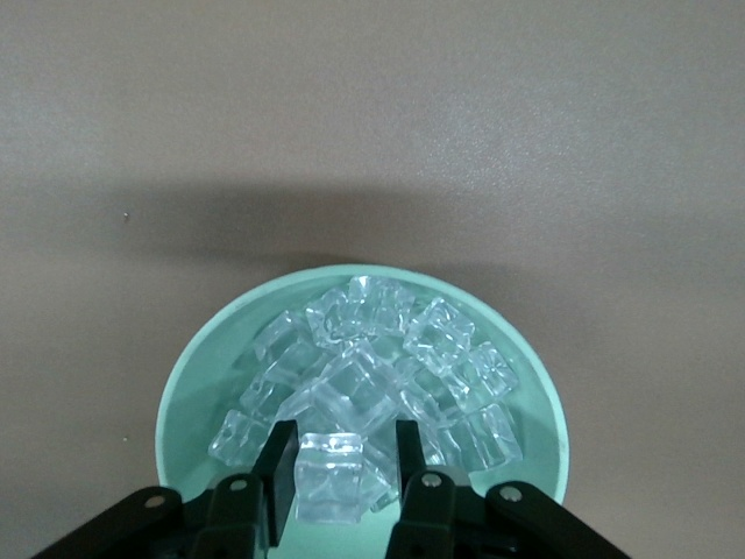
Give me the width of the ice @ (330, 459), please. [cm] No need to be exact.
Answer: 2 cm
i need the depth for the pale green bowl
[cm] No need to be exact.
Answer: 16 cm
